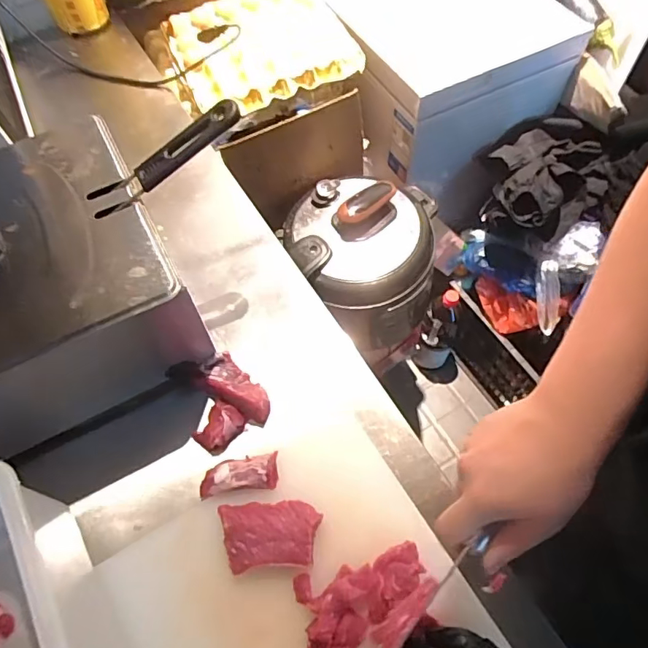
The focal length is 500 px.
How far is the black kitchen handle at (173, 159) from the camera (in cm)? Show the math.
Endpoints: (94, 214), (240, 111)
True size: about 17.6 cm
Size in pixels = sqrt((240 - 94)^2 + (214 - 111)^2) = 179 px
Distance from the camera = focal length * true size / size in pixels = 500 * 17.6 / 179 = 49.2 cm
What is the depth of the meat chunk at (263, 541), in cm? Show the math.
Endpoints: (218, 514), (322, 515)
True size: about 9.9 cm
Size in pixels = sqrt((322 - 218)^2 + (515 - 514)^2) = 104 px
Distance from the camera = focal length * true size / size in pixels = 500 * 9.9 / 104 = 47.6 cm
